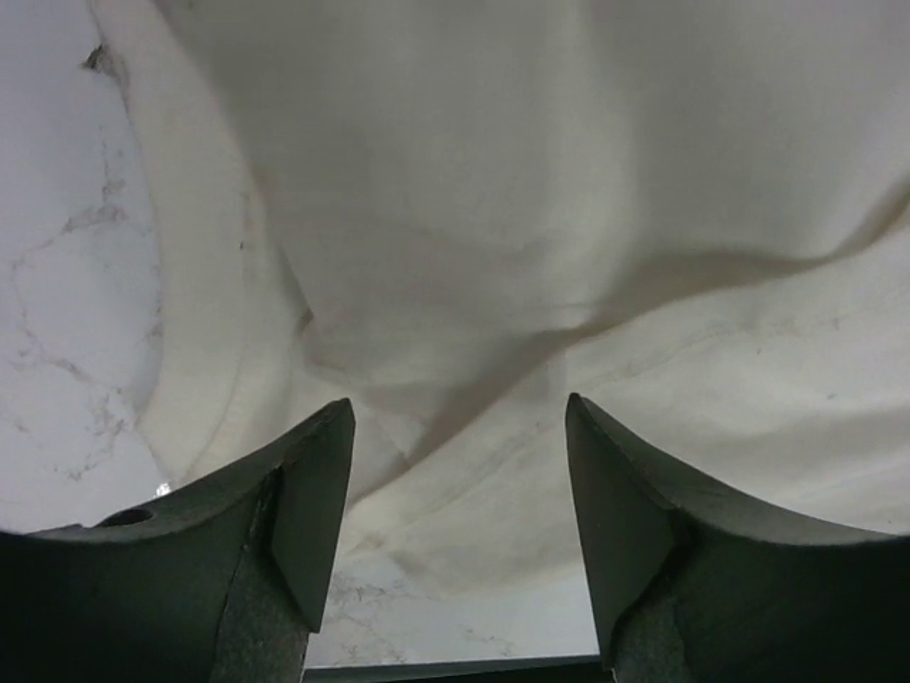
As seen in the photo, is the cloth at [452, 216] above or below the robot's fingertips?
above

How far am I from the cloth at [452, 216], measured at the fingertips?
2 inches

